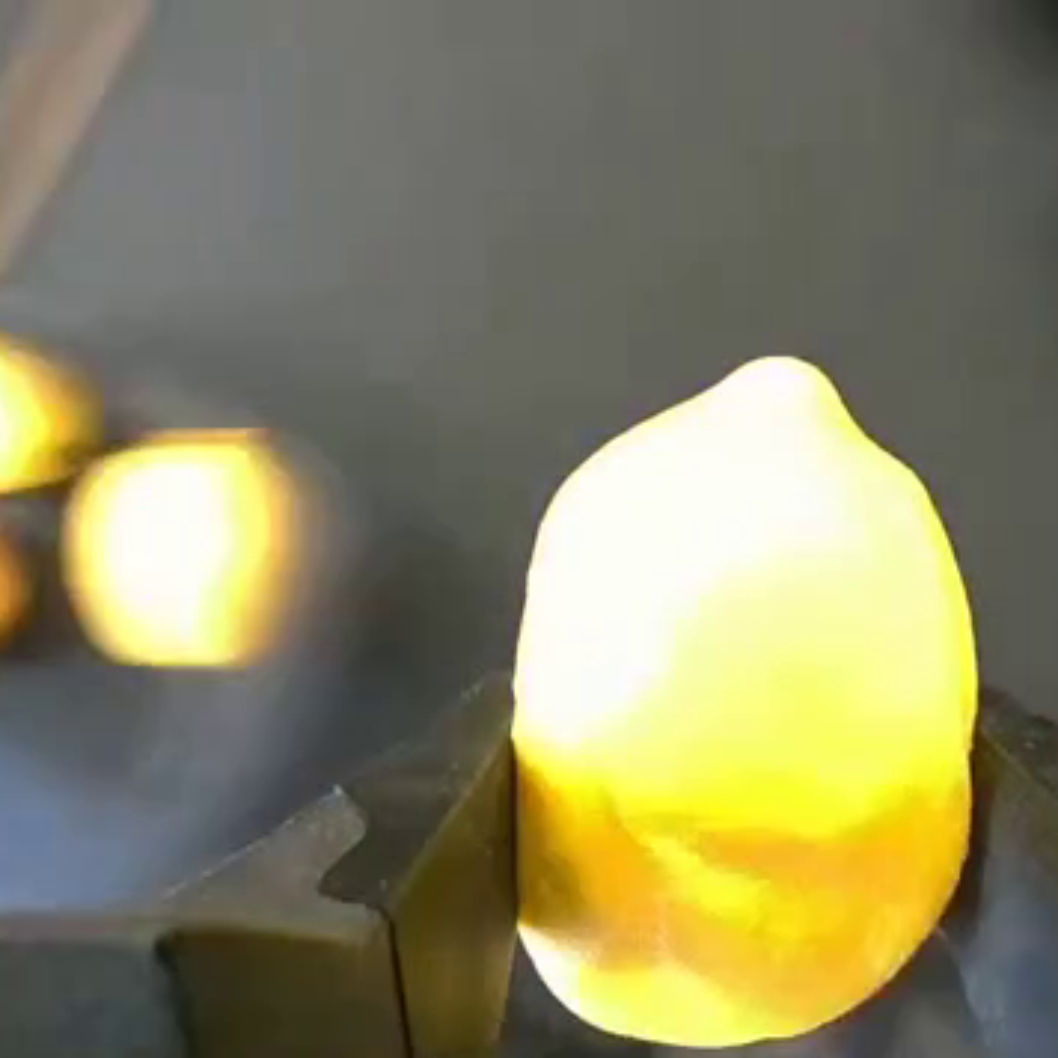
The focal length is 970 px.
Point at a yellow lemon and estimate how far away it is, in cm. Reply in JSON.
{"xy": [750, 658], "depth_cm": 8.0}
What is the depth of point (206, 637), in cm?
25.3
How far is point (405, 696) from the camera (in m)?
0.308
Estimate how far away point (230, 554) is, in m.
0.255
